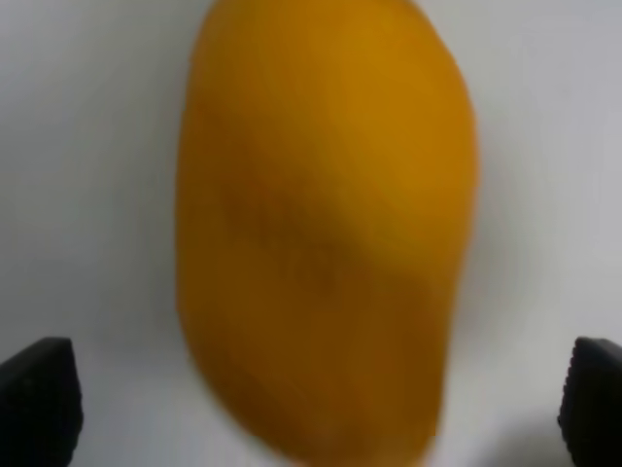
In this image, the depth of the spot at pixel (26, 108) is roughly 15.1 cm.
The spot at pixel (605, 355) sits 10.7 cm from the camera.
Seen from the camera, the spot at pixel (50, 141) lies at a depth of 15.1 cm.
In this image, the depth of the spot at pixel (590, 233) is roughly 16.2 cm.
Looking through the camera, the spot at pixel (107, 259) is about 15.1 cm away.
The straight-line distance between the spot at pixel (590, 233) and the spot at pixel (479, 249) is 3.1 cm.
In camera coordinates, the spot at pixel (247, 450) has a depth of 15.2 cm.
